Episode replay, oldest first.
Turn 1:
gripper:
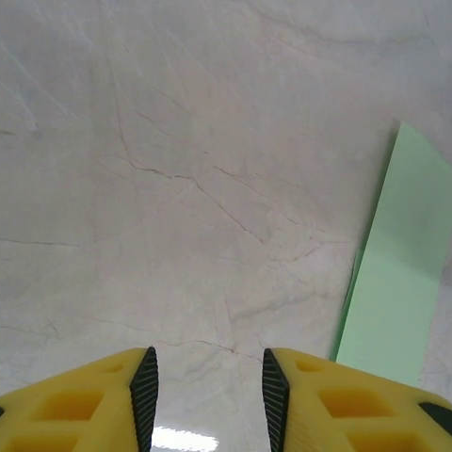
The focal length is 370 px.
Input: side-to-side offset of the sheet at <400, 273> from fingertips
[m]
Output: 0.150 to the right
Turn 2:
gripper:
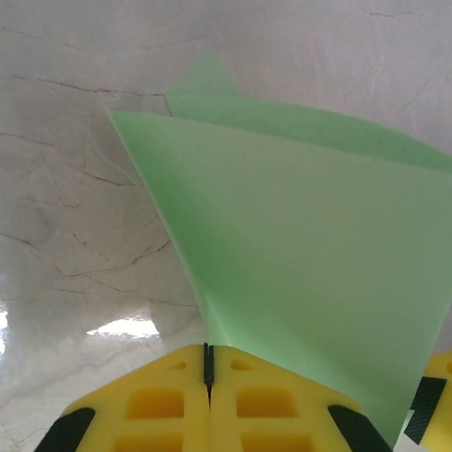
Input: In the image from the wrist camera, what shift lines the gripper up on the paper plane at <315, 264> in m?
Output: 0.037 to the right / 0.005 up
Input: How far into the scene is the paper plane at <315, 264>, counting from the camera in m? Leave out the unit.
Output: 0.127
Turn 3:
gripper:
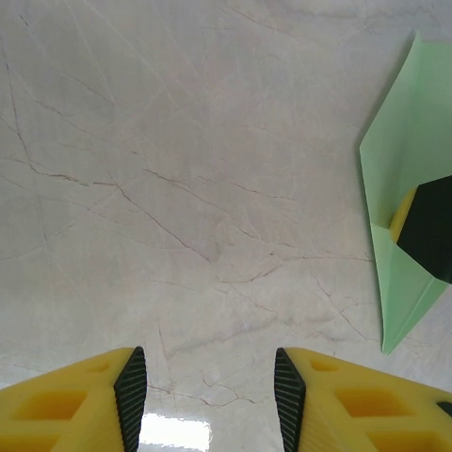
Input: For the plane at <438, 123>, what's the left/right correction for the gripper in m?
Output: 0.164 to the right
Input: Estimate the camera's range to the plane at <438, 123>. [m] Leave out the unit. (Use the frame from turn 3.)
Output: 0.260
